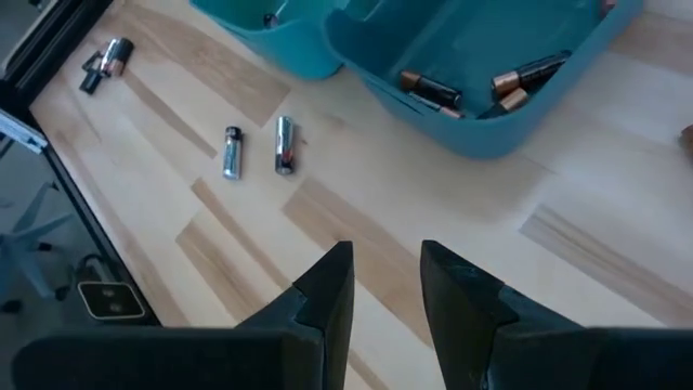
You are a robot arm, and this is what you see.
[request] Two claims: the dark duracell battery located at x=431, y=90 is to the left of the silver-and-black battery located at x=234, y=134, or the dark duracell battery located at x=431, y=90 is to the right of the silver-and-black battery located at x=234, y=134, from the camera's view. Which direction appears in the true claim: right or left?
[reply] Right.
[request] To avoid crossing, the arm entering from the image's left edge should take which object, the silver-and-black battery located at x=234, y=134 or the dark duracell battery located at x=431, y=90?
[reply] The silver-and-black battery.
